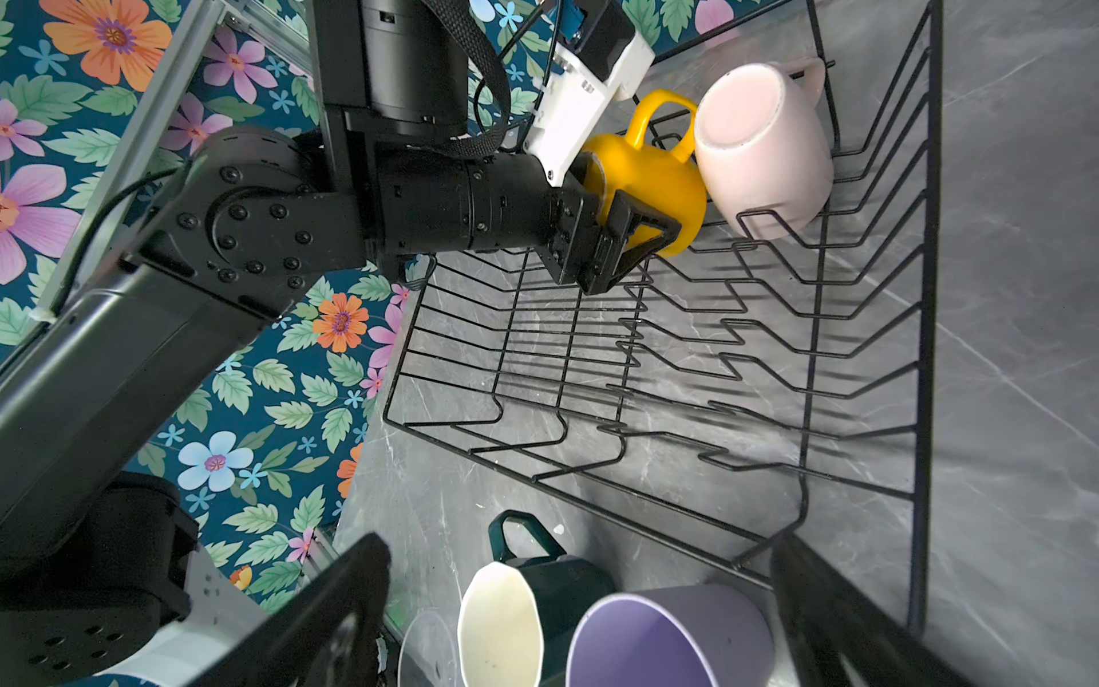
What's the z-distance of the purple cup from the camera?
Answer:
0.180 m.
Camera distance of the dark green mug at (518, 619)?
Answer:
0.313 m.
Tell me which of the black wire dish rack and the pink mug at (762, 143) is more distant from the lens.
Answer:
The black wire dish rack.
